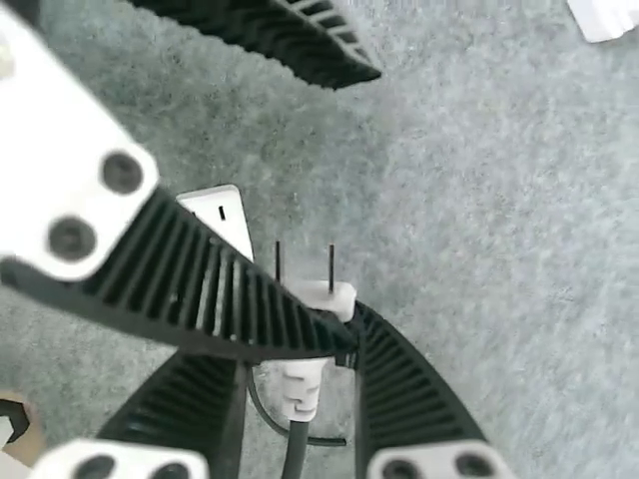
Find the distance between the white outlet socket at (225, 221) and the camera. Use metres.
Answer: 0.198 m
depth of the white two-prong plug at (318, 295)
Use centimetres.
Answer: 11.5 cm
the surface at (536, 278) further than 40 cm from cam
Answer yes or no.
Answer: no
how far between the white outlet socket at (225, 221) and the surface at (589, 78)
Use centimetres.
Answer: 20.7 cm
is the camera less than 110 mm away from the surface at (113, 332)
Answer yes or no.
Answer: no
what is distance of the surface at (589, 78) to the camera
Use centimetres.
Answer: 24.3 cm
